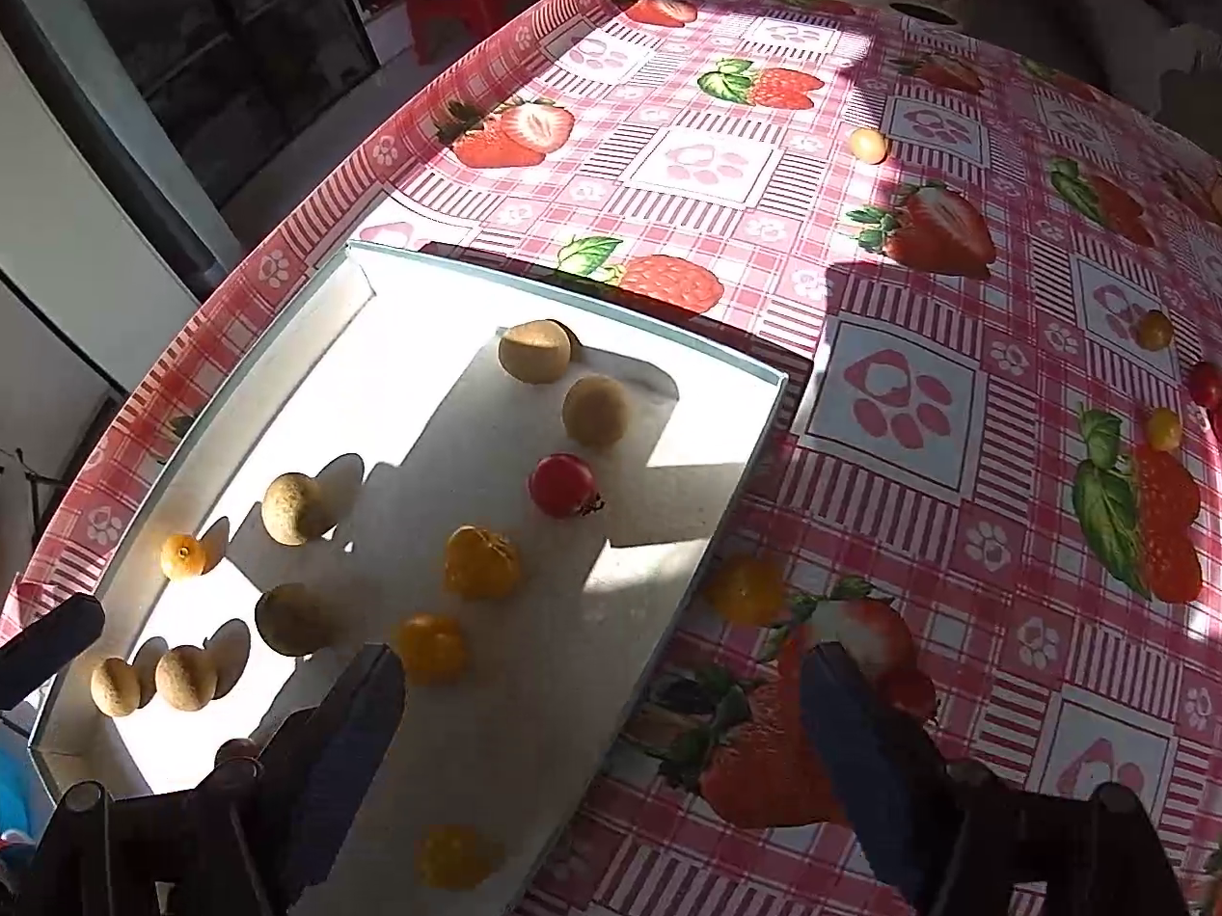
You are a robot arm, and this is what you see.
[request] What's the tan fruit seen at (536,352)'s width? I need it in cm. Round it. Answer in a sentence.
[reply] It's about 3 centimeters across.
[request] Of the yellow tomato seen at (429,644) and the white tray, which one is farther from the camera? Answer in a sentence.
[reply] I'd go with the white tray.
